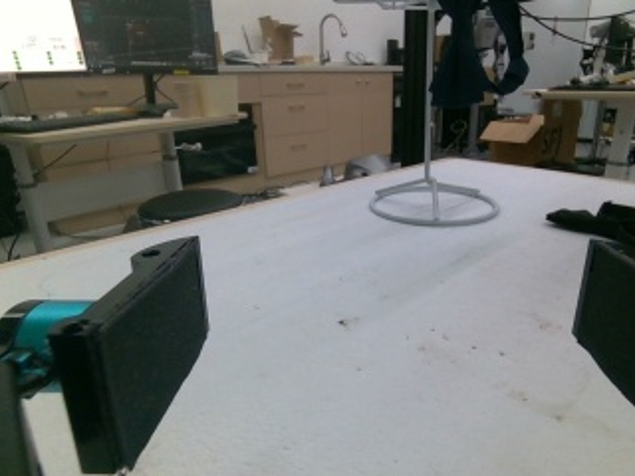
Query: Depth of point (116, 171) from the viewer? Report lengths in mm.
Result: I'd estimate 1853 mm.
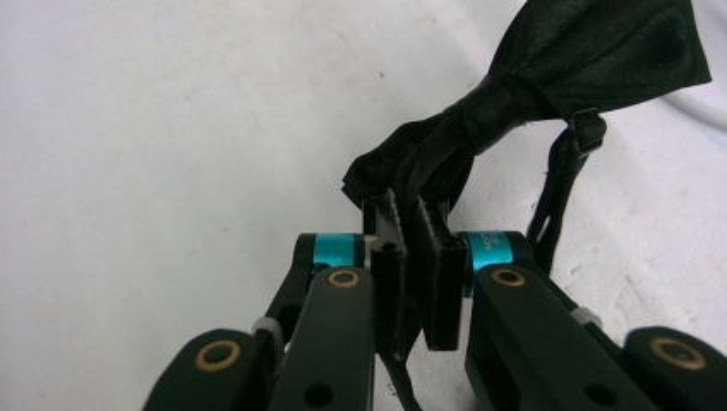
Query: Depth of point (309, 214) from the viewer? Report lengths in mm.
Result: I'd estimate 148 mm.
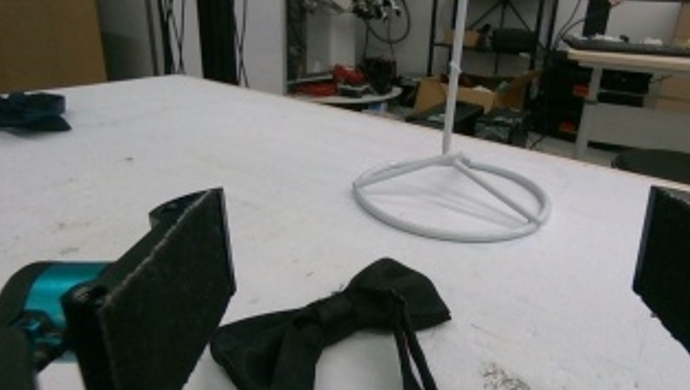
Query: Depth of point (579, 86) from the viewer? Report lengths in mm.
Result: I'd estimate 2538 mm.
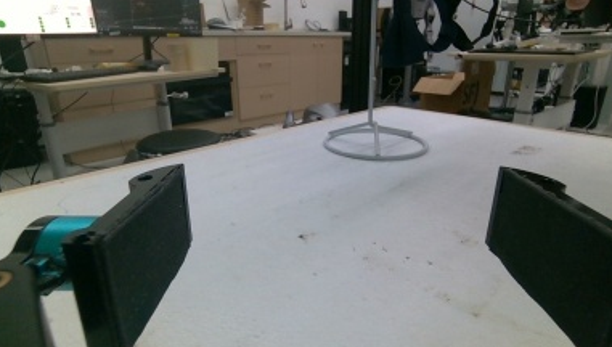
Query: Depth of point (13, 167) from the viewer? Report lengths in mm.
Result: I'd estimate 2117 mm.
